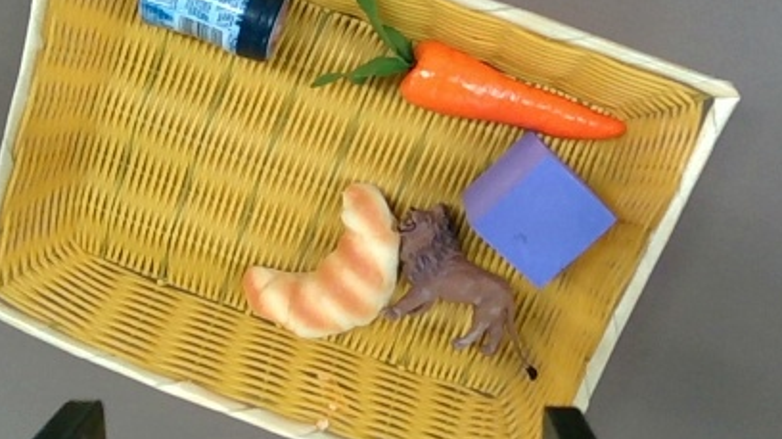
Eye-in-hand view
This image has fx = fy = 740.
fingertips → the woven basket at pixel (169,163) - 14.3 inches
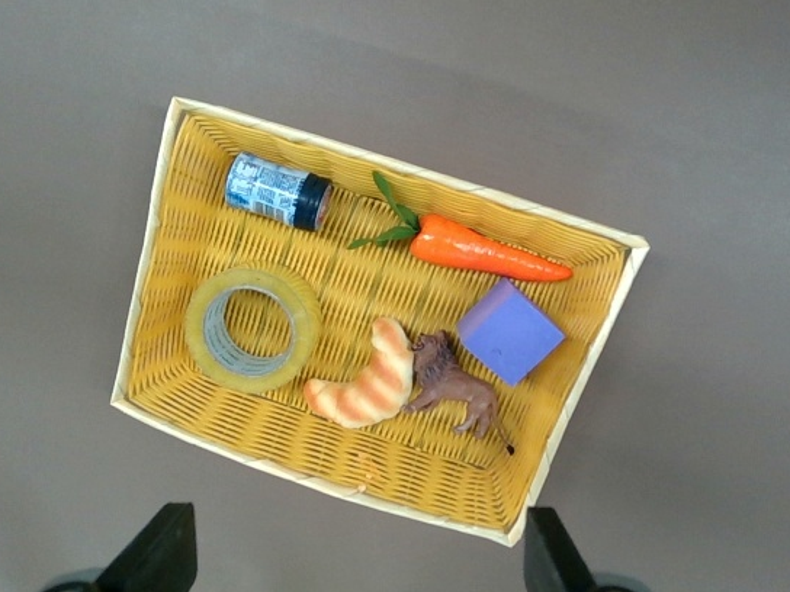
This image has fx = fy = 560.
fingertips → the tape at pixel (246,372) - 14.3 inches
